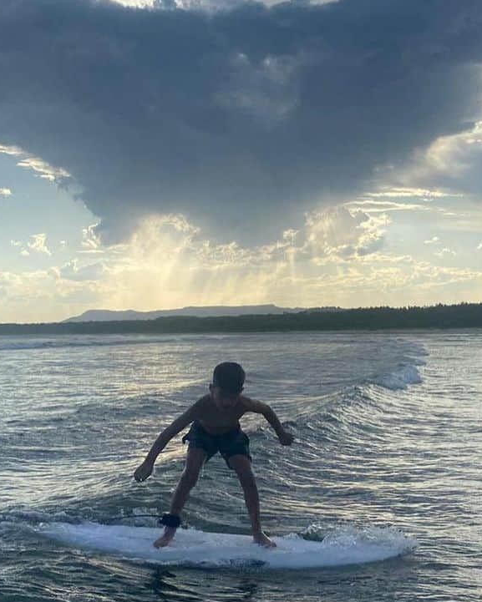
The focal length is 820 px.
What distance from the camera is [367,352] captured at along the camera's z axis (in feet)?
160

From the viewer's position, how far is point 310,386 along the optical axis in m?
27.0

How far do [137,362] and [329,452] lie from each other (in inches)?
1095

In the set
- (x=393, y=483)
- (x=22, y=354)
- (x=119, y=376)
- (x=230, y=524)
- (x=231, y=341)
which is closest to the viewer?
(x=230, y=524)

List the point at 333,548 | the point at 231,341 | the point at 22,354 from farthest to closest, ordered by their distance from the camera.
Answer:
the point at 231,341, the point at 22,354, the point at 333,548

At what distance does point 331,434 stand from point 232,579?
8957 millimetres

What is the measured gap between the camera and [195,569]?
25.7 feet

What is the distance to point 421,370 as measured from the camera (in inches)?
1342

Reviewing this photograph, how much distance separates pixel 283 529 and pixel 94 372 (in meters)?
25.8

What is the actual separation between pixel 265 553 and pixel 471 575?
2.05m

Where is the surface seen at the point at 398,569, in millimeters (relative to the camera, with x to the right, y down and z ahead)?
(1491, 2550, 7542)

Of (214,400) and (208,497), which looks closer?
(214,400)

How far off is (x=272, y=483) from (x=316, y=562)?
4.30 metres

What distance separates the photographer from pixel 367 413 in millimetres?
19480

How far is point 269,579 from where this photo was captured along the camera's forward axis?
7.48 metres

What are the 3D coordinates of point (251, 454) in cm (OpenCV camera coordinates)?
(19, 276, 1440)

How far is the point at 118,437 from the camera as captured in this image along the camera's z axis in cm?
1609

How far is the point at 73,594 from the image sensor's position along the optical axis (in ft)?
22.8

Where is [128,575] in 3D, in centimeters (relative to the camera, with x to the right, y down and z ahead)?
(-107, 260, 758)

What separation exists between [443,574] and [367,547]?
1041 mm

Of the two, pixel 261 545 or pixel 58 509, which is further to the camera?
pixel 58 509

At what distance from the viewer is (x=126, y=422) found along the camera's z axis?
18.3 metres

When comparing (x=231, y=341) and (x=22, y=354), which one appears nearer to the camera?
(x=22, y=354)
